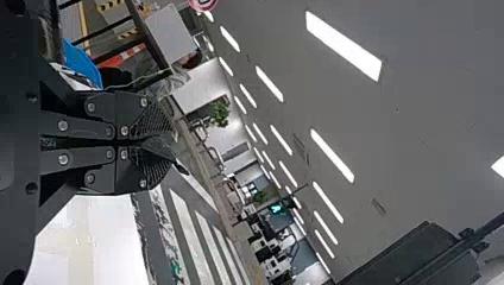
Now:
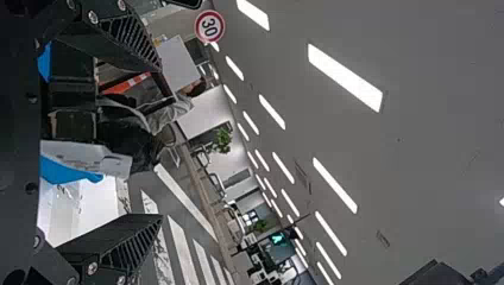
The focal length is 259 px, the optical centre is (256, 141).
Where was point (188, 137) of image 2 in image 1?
[185, 111]
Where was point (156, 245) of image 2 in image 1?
[160, 216]
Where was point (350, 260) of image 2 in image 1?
[346, 227]
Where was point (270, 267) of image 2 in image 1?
[269, 235]
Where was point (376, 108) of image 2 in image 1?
[375, 78]
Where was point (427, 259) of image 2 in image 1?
[420, 221]
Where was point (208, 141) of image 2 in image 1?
[206, 116]
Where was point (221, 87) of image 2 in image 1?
[217, 59]
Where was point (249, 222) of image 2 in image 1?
[248, 194]
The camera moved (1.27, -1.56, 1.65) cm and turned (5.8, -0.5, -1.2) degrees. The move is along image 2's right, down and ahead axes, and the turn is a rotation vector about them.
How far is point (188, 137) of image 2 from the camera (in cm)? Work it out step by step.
In image 1: (185, 111)
Lens distortion: small
Corrected for the turn = (185, 111) rotated by (-5.8, 0.5, 1.2) degrees = (188, 136)
Disparity in y = 136 - 137 = -1 px, too small to triangulate
Depth ~ 754.8 cm
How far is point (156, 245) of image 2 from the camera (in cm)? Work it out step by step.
In image 1: (160, 216)
Lens distortion: small
Corrected for the turn = (160, 216) rotated by (-5.8, 0.5, 1.2) degrees = (157, 243)
Disparity in y = 243 - 245 = -2 px, too small to triangulate
Depth ~ 280.4 cm
